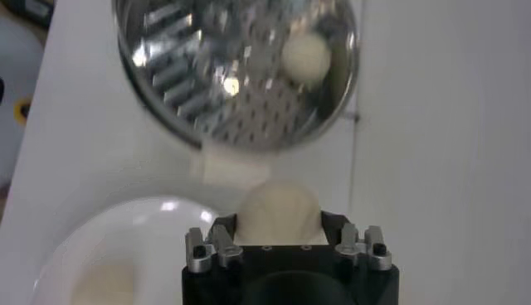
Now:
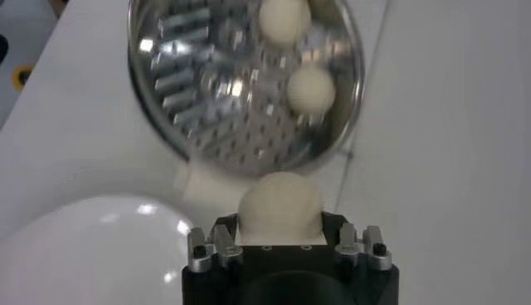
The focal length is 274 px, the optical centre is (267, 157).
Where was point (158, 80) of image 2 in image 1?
[154, 76]
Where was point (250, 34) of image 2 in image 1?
[234, 14]
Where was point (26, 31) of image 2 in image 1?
[18, 65]
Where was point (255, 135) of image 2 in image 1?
[260, 112]
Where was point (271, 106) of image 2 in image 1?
[270, 80]
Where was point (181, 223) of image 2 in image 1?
[203, 212]
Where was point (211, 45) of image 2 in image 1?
[199, 32]
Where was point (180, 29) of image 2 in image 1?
[164, 22]
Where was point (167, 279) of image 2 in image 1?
hidden
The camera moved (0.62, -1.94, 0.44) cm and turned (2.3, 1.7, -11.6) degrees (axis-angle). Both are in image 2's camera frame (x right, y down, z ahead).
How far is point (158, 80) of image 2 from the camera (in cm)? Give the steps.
Match in image 1: (154, 76)
Lens distortion: small
Corrected for the turn = (154, 76) rotated by (-2.3, -1.7, 11.6) degrees = (164, 65)
Parallax in y = 65 − 80 = -15 px
Pixels from centre = 65 − 157 = -92 px
Depth = (focal length × move down − pixels from centre × move ahead) ÷ parallax = (274 × (-1.94) − (-92) × 0.44) ÷ (-15) = (-531.56 − (-40.48)) ÷ (-15) = -491.08 ÷ (-15) = 32.7 cm
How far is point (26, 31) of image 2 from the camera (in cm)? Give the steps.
Match in image 1: (18, 65)
Lens distortion: small
Corrected for the turn = (18, 65) rotated by (-2.3, -1.7, 11.6) degrees = (30, 26)
Parallax in y = 26 − 31 = -5 px, too small to triangulate
Estimated depth ≈ 79.7 cm
